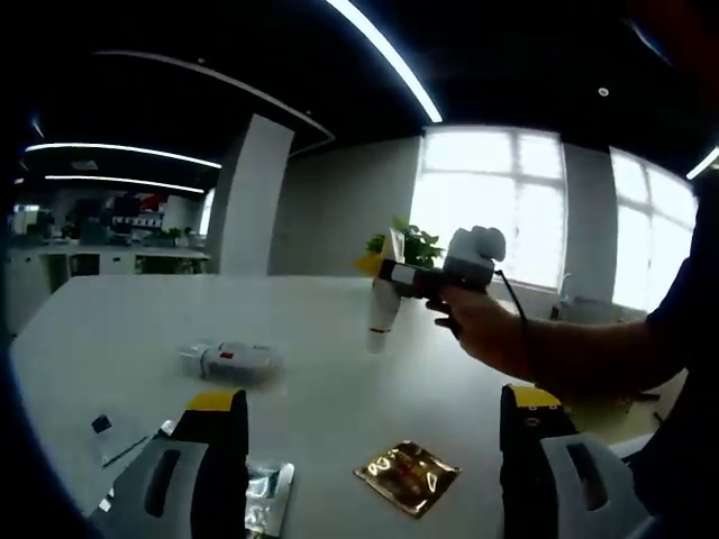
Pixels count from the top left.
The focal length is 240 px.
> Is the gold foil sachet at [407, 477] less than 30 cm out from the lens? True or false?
true
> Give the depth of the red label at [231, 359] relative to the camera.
22 cm
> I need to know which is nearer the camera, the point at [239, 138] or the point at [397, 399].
the point at [397, 399]
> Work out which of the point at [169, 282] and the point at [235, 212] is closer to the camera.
the point at [169, 282]
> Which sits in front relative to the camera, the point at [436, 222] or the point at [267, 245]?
the point at [436, 222]
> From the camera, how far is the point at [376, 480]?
13 cm
